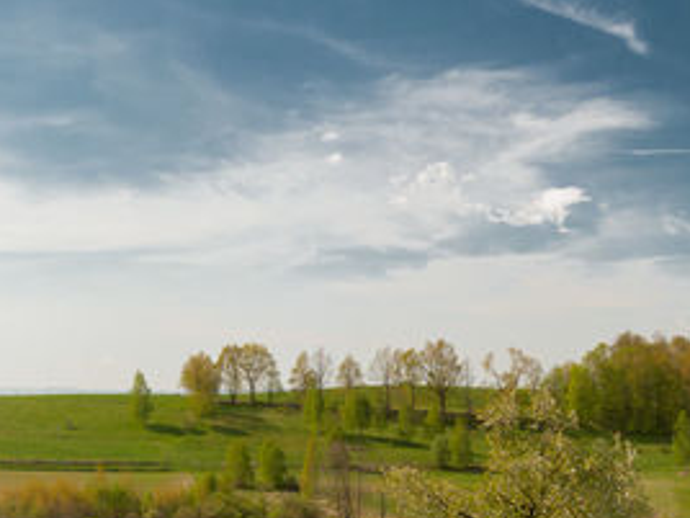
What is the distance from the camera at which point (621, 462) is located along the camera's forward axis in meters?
34.4

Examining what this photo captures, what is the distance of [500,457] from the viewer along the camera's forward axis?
34.1 meters

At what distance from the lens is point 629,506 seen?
33871mm

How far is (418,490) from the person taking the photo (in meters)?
34.3

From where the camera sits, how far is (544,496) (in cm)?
3297

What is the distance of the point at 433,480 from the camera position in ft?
116

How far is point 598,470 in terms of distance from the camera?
33.8m

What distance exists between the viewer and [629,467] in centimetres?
3471

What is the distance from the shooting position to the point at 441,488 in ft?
115
